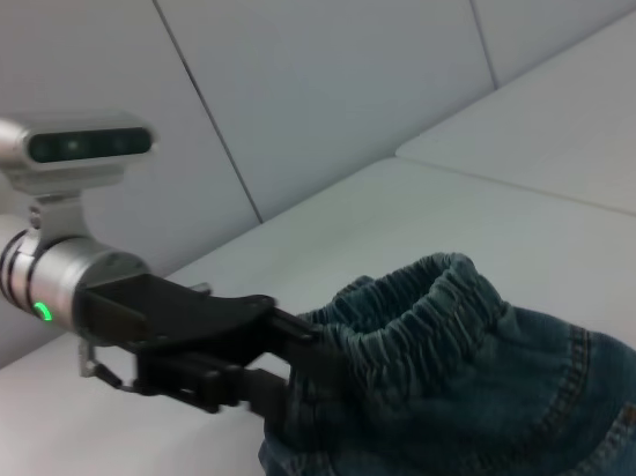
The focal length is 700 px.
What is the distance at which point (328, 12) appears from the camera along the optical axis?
2.867 ft

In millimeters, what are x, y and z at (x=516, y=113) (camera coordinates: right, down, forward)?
(251, -157, 889)

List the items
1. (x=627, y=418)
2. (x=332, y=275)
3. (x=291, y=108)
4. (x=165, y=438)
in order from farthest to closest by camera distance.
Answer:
(x=291, y=108) → (x=332, y=275) → (x=165, y=438) → (x=627, y=418)

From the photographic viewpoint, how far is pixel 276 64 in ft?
2.842

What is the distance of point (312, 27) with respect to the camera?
87.1 centimetres

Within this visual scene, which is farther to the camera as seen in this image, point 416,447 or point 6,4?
point 6,4

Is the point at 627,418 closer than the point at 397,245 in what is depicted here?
Yes

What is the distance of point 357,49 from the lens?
2.964 ft

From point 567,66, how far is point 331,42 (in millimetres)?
337

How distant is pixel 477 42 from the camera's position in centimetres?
97.2

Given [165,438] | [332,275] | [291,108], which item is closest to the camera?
[165,438]

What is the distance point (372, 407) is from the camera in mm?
389

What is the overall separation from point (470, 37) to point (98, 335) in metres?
0.727

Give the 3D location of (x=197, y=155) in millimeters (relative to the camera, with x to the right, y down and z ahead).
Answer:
(-148, -102, 859)

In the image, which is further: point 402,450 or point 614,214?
point 614,214

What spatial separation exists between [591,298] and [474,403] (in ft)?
0.536

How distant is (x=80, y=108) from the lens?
31.06 inches

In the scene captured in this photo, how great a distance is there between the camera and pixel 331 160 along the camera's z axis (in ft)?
3.060

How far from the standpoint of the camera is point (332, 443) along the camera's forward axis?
1.289 feet

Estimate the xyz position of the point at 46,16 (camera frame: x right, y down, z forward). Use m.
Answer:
(-0.288, -0.236, 0.749)

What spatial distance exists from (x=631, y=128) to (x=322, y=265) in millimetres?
346

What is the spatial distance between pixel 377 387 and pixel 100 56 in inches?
22.01

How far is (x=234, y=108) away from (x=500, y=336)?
54.4 cm
